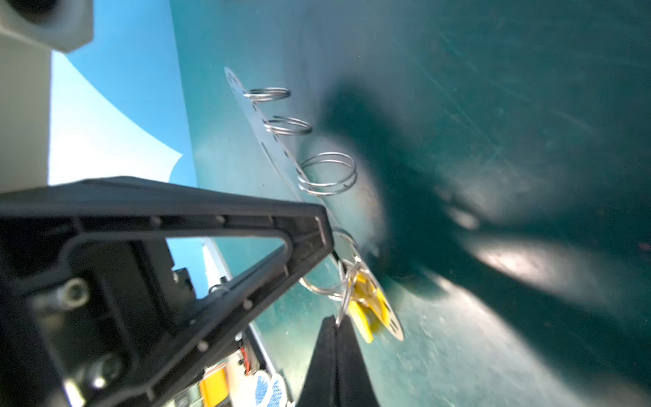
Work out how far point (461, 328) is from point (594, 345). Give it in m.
Approximately 0.038 metres.
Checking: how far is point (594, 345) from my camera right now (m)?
Roughly 0.067 metres from the viewpoint.
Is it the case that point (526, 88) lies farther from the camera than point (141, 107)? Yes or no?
No.
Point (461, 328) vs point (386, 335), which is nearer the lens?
The nearer one is point (461, 328).
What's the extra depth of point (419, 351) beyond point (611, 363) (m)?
by 0.055 metres
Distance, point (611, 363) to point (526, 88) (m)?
Approximately 0.071 metres.
